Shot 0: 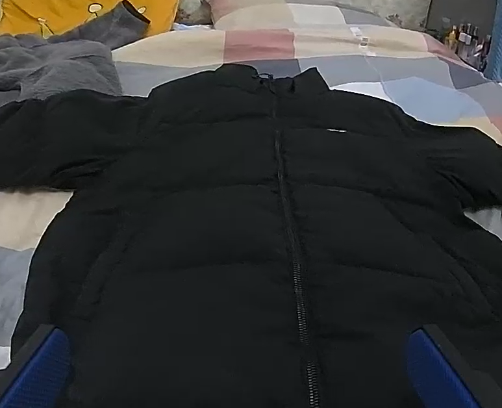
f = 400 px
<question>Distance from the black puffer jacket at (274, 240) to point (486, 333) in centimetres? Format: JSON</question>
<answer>{"estimate_cm": 23.6}</answer>
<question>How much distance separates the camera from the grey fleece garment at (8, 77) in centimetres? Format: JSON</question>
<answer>{"estimate_cm": 68.9}</answer>
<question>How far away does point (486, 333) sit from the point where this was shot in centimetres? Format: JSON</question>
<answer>{"estimate_cm": 32.9}</answer>
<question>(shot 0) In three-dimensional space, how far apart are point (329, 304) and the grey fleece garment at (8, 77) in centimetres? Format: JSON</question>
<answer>{"estimate_cm": 75.6}</answer>
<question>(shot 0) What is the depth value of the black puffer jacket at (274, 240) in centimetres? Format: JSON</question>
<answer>{"estimate_cm": 39.2}</answer>
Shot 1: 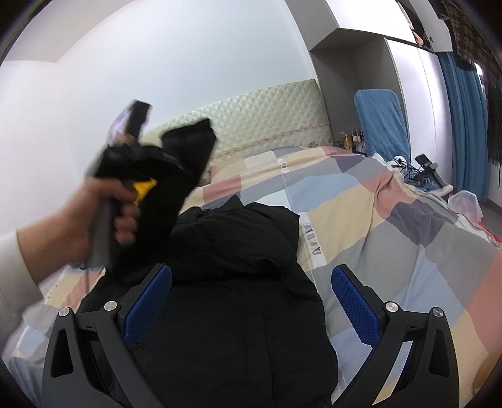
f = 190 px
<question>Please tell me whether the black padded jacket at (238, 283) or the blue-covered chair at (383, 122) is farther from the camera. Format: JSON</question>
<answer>{"estimate": "blue-covered chair"}</answer>
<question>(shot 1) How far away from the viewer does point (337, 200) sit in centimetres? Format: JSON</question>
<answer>{"estimate_cm": 53.0}</answer>
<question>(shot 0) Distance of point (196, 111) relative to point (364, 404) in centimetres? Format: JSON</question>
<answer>{"estimate_cm": 51.1}</answer>
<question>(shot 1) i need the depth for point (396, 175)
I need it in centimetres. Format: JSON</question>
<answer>{"estimate_cm": 50.4}</answer>
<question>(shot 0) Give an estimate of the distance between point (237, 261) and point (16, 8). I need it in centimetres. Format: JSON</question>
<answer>{"estimate_cm": 117.1}</answer>
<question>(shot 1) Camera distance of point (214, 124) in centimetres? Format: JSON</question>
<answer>{"estimate_cm": 115.7}</answer>
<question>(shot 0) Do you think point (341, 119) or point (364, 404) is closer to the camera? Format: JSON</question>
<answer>{"estimate": "point (364, 404)"}</answer>
